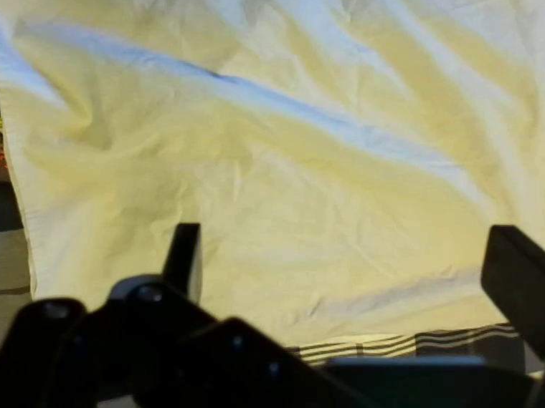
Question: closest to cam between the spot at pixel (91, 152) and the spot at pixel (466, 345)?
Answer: the spot at pixel (91, 152)

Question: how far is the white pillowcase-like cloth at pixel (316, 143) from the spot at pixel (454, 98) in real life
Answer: 5.6 inches

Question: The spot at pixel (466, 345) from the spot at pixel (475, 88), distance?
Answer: 14.5 inches

